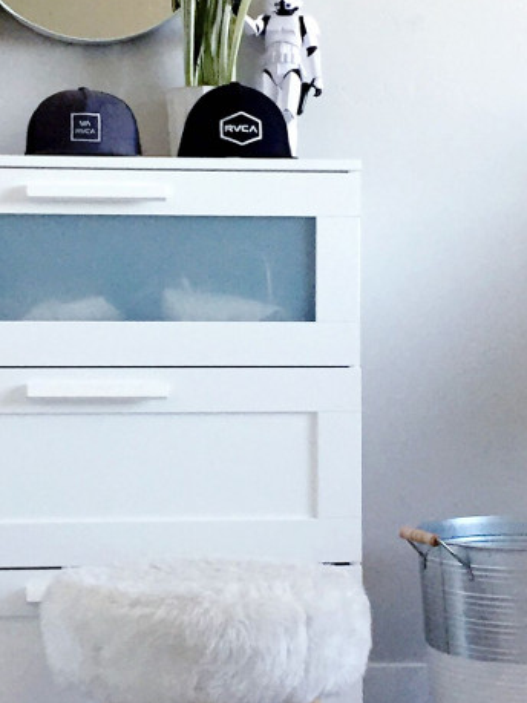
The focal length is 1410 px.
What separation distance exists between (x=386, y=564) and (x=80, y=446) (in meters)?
0.69

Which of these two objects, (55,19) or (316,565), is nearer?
(316,565)

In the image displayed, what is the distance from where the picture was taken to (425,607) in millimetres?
2139

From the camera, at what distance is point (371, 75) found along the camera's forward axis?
236 centimetres

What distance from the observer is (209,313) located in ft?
6.40

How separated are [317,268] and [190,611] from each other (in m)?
0.56

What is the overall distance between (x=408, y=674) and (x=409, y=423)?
41 cm

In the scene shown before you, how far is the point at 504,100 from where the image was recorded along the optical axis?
7.87ft

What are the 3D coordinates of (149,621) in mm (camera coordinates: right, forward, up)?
(-129, 1606, -303)

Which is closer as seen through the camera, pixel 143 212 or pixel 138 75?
pixel 143 212

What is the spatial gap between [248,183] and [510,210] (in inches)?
25.3

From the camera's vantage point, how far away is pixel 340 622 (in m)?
1.66

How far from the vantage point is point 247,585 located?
165 cm

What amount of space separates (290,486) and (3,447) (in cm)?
40

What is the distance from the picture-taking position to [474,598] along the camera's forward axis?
6.67 ft

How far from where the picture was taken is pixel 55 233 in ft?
6.29

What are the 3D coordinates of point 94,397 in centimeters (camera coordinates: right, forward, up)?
(-23, 190, -6)

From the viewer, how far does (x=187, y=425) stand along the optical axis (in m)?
1.94

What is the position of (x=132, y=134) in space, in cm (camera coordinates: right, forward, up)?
(-19, 203, 32)

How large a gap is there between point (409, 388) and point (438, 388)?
0.05 meters
